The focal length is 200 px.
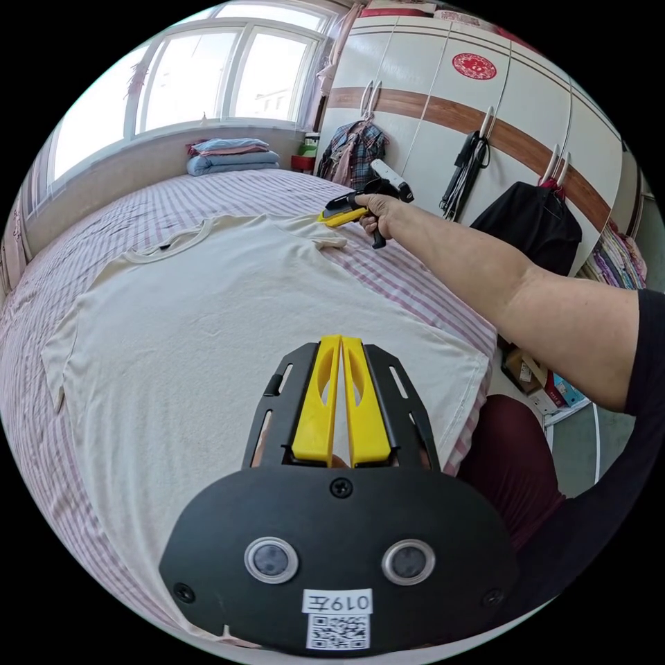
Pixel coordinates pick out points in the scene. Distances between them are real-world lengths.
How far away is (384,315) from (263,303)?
16.7 cm

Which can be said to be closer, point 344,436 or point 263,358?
point 344,436

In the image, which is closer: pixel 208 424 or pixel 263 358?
pixel 208 424

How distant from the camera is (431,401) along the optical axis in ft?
0.655

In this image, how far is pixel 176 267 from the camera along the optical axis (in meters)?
0.258

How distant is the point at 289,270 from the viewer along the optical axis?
0.978 feet

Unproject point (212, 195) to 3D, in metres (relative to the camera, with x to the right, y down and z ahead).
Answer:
(-0.454, -0.519, 0.517)

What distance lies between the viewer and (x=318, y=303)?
0.266 meters

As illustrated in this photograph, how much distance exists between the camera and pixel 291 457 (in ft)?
0.204

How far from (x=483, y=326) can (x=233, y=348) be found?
434mm

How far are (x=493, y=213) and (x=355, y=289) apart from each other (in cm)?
112.0

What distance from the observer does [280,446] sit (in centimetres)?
6.2

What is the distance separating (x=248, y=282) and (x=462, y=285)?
1.033ft

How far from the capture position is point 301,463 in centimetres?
6.1

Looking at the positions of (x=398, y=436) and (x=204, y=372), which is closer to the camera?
(x=398, y=436)

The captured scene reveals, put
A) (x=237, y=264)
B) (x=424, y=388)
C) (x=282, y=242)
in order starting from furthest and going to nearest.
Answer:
(x=282, y=242) > (x=237, y=264) > (x=424, y=388)

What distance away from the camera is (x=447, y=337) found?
0.258 m

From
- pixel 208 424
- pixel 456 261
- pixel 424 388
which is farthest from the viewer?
pixel 456 261

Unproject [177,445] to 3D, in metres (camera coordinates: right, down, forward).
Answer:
(-0.144, 0.098, 0.125)

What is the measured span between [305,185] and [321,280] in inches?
29.12

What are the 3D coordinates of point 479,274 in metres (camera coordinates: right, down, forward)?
(0.195, -0.085, 0.215)

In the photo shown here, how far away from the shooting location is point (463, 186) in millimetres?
816

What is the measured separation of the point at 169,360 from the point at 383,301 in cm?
29.7
